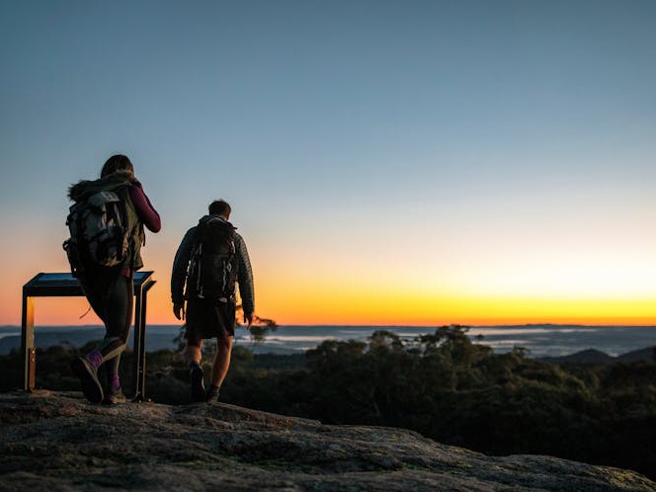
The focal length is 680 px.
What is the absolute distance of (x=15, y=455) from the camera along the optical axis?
145 inches

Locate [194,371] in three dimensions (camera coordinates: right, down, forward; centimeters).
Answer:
(-134, 126, 687)

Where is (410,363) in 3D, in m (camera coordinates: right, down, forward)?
(2.66, 3.78, 22.02)

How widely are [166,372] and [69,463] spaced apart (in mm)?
15912

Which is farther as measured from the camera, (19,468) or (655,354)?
(655,354)

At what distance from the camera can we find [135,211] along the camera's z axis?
5.73 m

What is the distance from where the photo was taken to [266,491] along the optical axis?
302 centimetres

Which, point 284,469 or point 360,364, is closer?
point 284,469

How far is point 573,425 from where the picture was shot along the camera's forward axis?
56.3 feet

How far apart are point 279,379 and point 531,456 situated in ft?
54.6

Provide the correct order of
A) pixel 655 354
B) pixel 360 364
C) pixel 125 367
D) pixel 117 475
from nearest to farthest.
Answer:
pixel 117 475
pixel 125 367
pixel 360 364
pixel 655 354

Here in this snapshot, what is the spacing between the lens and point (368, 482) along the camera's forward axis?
339cm

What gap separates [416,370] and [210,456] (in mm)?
18257

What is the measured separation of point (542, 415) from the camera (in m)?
17.4

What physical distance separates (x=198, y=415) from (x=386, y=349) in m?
17.8

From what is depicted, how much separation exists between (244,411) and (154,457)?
94.0 inches

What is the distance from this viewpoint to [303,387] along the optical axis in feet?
66.9

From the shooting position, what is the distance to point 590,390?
21065 mm

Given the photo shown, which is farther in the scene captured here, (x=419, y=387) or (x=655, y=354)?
(x=655, y=354)

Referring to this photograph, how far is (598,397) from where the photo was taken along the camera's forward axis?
2089 centimetres

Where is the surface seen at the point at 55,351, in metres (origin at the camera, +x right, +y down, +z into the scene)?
(-9.41, 3.64, 23.76)

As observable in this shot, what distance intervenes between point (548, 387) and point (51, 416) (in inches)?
683

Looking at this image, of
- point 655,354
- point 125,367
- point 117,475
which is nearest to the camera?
point 117,475
